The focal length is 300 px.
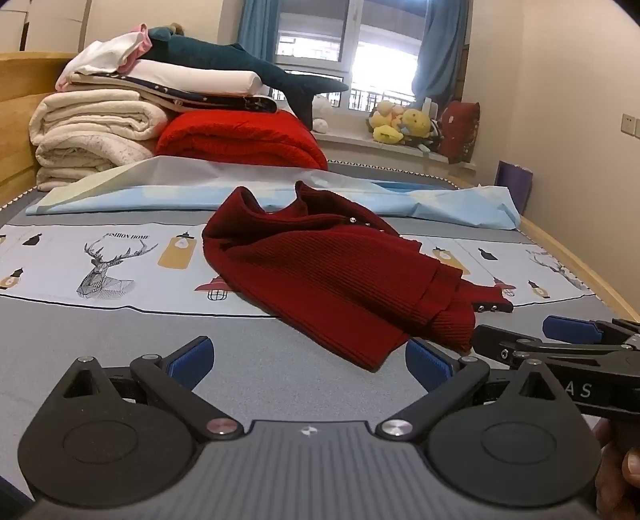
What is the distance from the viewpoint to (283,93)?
3.277ft

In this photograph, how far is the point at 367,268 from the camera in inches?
18.97

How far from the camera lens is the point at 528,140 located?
1.262 meters

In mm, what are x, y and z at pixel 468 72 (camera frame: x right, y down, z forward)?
(981, -1247, 1397)

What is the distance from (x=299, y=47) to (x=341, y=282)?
7.262 feet

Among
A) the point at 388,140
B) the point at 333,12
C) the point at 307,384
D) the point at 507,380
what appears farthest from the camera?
the point at 333,12

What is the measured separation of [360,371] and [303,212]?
16.25 inches

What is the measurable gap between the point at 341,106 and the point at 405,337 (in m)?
2.172

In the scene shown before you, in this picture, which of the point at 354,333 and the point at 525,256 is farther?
the point at 525,256

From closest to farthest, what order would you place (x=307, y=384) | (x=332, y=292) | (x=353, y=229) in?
(x=307, y=384)
(x=332, y=292)
(x=353, y=229)

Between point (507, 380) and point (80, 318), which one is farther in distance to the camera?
point (80, 318)

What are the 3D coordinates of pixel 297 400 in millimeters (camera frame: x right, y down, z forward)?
(-19, 152, 323)

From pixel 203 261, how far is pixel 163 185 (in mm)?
443

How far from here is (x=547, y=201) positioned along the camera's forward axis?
118.0cm

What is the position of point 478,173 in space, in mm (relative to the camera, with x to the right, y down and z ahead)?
(977, -568, 1514)

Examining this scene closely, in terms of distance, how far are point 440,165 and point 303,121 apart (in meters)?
0.874

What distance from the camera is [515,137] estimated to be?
136.0 centimetres

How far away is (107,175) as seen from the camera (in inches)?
28.88

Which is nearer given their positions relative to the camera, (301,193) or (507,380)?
(507,380)

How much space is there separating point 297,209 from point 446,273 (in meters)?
0.359

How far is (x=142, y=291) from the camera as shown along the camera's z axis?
1.447 ft

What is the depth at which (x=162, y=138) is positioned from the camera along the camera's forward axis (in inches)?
31.37

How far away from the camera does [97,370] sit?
2.82 inches
